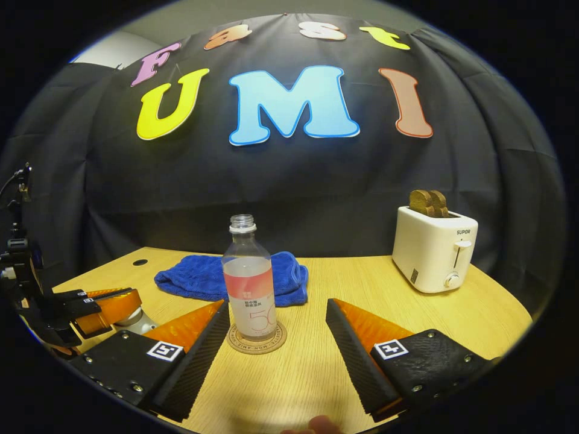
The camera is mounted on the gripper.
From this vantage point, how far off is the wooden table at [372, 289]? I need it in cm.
32.6 cm
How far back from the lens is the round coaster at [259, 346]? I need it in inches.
7.7 in
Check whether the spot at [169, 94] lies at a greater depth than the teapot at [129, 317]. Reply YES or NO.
YES
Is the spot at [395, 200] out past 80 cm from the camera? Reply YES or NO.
NO
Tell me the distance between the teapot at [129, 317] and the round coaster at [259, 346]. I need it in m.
0.169 m
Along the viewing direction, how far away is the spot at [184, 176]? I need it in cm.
51.5 cm
